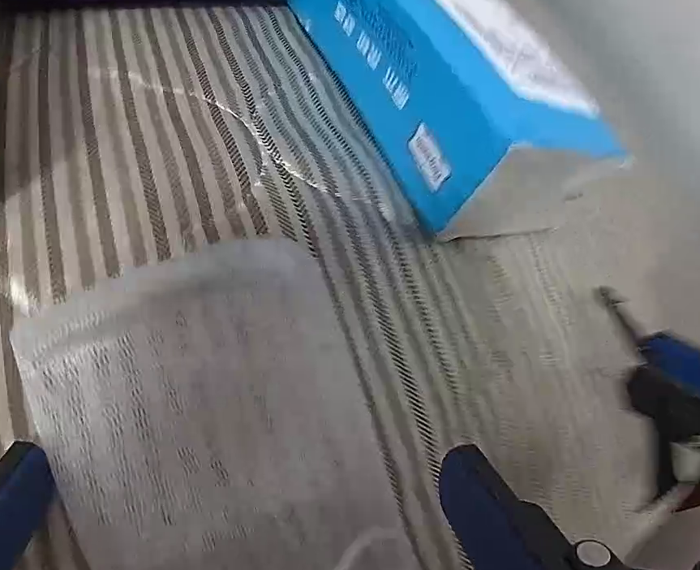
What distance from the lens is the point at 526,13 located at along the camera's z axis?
1.383 feet

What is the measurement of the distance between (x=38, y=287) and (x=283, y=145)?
101mm

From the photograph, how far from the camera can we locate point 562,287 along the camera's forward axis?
0.703ft

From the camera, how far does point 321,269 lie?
6.26 inches

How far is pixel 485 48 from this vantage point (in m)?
0.160

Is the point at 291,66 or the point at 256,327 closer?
the point at 256,327

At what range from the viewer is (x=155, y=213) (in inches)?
5.63

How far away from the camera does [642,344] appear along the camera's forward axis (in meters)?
0.180

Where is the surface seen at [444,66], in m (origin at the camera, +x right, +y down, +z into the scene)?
(0.034, -0.071, 0.152)

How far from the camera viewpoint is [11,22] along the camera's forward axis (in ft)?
0.518

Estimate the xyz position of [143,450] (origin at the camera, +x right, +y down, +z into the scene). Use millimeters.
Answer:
(-50, 41, 110)

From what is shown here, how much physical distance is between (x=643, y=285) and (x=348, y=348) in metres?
0.207

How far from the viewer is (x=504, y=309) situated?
18.9 centimetres

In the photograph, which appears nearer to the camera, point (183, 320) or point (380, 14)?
point (183, 320)

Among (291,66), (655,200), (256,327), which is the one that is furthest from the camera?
(655,200)

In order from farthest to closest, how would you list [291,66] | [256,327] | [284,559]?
[291,66] → [256,327] → [284,559]

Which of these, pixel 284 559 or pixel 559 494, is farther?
pixel 559 494

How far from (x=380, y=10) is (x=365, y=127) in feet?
0.170

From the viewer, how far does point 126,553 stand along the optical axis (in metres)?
0.097

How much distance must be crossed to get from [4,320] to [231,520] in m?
0.080

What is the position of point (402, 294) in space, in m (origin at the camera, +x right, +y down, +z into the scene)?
(0.018, 0.003, 0.169)

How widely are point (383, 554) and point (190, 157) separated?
13.8 centimetres

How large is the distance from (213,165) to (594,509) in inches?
7.63
